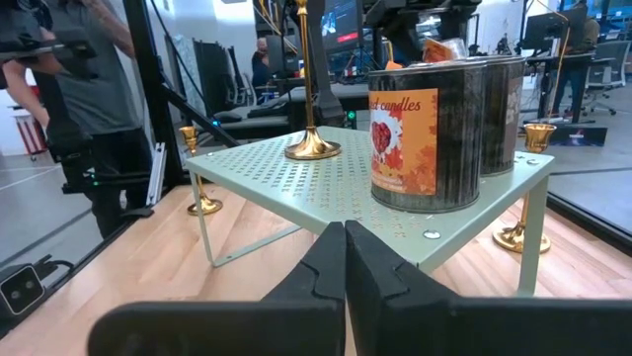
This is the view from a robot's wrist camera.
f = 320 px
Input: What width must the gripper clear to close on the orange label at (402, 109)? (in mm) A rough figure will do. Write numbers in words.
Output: Forty-one millimetres.
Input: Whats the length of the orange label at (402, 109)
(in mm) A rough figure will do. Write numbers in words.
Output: Sixty-three millimetres.
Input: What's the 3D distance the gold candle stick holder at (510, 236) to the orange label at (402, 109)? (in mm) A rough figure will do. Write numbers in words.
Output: Three hundred forty-seven millimetres.
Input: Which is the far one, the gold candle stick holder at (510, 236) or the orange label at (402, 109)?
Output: The gold candle stick holder.
